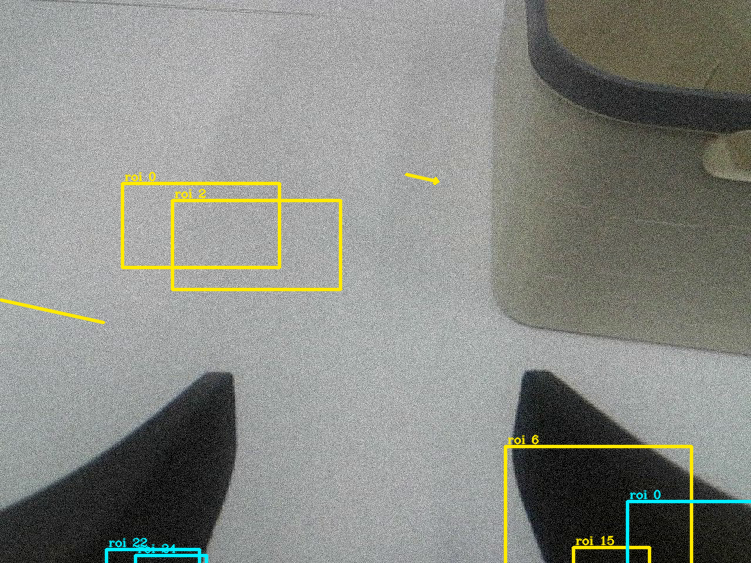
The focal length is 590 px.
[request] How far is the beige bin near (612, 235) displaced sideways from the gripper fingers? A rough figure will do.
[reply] That's 0.14 metres to the right.
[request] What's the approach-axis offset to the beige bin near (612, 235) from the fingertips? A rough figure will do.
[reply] Something like 0.22 metres.
